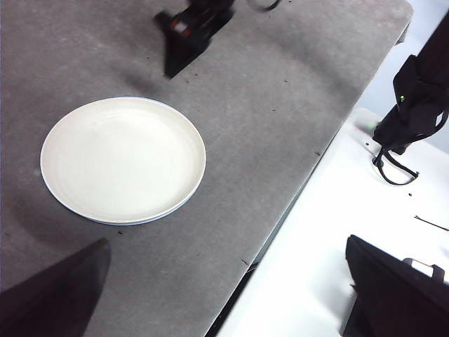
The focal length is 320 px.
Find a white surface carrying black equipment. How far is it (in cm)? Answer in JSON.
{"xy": [410, 106], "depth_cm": 45.0}
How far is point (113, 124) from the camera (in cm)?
46.2
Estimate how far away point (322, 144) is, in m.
0.53
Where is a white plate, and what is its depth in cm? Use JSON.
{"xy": [122, 160], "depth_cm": 43.9}
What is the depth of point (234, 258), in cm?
40.3
